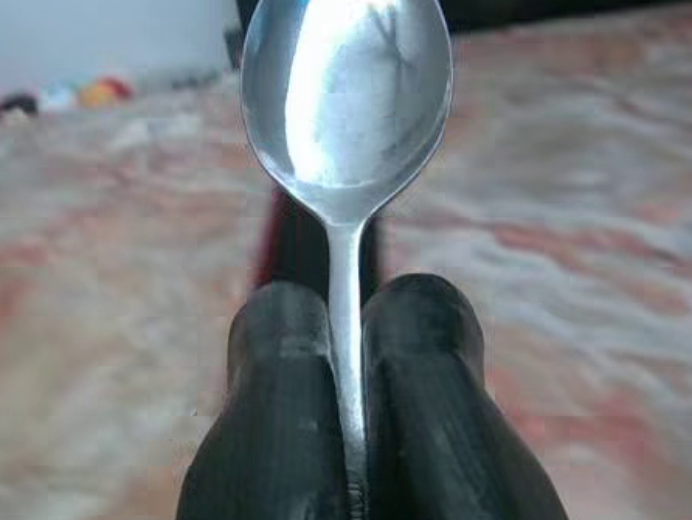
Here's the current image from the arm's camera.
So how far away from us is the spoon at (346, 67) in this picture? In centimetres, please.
12.1 centimetres
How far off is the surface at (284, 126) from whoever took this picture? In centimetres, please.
12.2 centimetres
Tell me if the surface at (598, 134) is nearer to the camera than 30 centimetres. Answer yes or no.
no
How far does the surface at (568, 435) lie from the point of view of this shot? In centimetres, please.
22.5 centimetres
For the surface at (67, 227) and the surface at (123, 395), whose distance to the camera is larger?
the surface at (67, 227)
